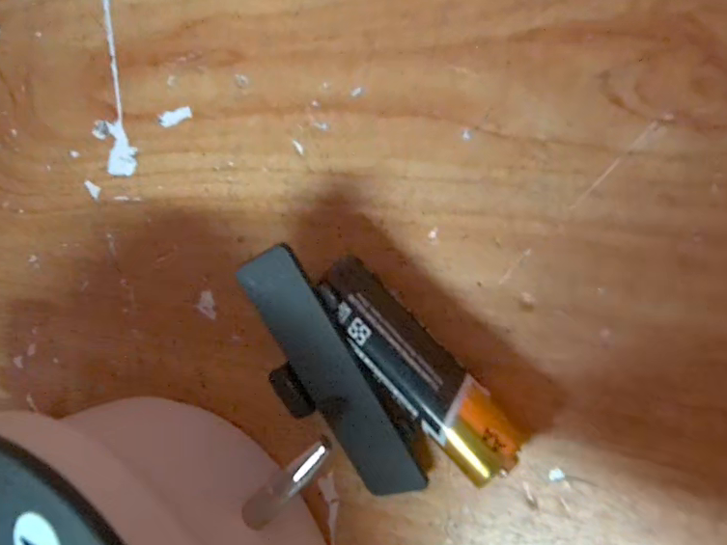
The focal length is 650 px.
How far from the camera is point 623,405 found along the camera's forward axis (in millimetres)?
116

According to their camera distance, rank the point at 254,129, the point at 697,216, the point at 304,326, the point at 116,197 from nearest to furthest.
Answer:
the point at 697,216
the point at 304,326
the point at 254,129
the point at 116,197

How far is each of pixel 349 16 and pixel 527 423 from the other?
8.5 centimetres

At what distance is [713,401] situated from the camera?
109 mm

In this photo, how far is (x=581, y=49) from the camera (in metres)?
0.115

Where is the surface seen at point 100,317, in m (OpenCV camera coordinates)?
(-0.072, 0.012, 0.180)

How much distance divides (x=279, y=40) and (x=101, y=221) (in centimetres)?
7.0

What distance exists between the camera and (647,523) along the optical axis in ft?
0.379

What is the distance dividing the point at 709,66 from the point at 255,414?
0.116 m

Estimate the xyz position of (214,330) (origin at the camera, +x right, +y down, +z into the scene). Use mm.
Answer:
(-37, 14, 161)

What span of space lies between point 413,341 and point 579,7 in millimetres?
63

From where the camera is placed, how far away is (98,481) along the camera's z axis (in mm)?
116

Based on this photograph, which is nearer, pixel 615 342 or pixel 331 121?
pixel 615 342

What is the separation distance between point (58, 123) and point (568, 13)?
135mm

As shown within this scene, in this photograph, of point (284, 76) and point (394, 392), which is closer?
point (394, 392)

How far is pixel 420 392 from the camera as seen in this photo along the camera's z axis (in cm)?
12.0

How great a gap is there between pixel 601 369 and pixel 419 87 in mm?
62

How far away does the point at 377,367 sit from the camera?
12.4cm

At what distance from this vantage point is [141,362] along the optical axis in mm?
174

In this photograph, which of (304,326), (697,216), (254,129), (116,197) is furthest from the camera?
(116,197)

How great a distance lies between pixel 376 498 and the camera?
14.3cm

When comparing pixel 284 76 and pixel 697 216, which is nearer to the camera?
pixel 697 216

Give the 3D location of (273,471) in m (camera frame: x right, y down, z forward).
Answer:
(-0.021, 0.044, 0.152)
